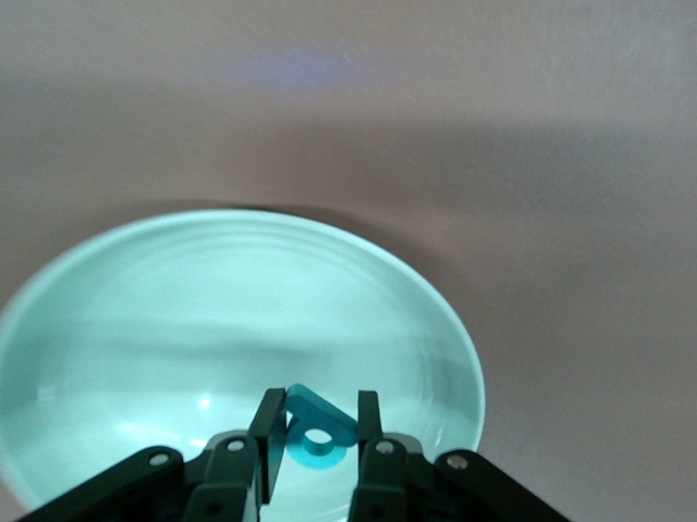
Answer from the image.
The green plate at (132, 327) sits 17.3 cm from the camera.
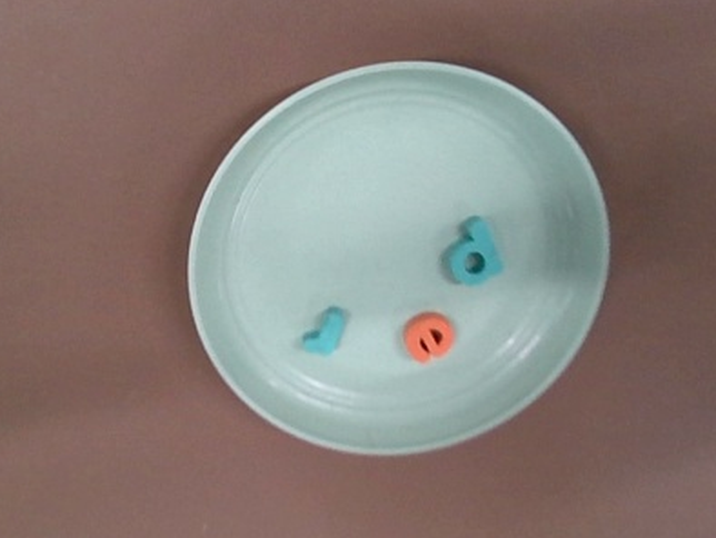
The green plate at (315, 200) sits 33.2 cm from the camera.
